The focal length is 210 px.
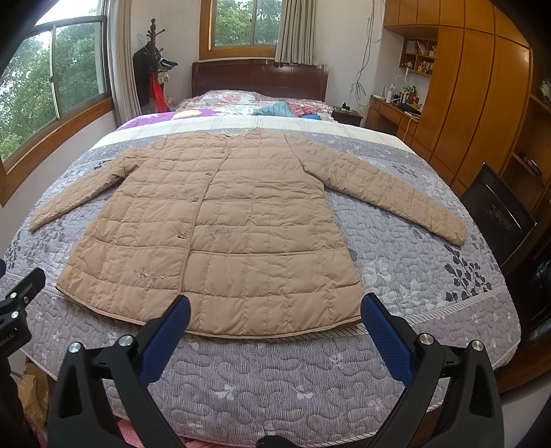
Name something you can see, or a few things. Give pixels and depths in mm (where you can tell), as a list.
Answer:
- tan quilted coat [220,227]: 320 mm
- grey floral quilt [413,248]: 349 mm
- dark chair [496,214]

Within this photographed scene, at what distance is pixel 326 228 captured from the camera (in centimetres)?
33.4

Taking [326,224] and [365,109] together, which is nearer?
[326,224]

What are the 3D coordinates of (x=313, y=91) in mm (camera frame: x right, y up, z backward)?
(482, 1926, -2321)

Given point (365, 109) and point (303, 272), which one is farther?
point (365, 109)

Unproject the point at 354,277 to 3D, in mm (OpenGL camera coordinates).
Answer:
(107, -58, -274)

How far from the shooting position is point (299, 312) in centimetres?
24.1

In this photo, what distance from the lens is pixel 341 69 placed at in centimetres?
212.8

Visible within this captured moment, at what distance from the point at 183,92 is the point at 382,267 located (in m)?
3.096

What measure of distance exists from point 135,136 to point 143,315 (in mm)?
770

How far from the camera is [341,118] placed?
2.385m

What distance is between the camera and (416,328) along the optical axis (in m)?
0.248

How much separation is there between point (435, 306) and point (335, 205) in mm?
273

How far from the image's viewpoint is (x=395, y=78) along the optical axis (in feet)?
6.838

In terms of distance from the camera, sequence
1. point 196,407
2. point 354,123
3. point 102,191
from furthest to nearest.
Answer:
point 354,123, point 102,191, point 196,407

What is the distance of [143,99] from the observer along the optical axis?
5.278 feet

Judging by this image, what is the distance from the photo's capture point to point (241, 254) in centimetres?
29.1

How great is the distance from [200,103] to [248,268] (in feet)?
7.875
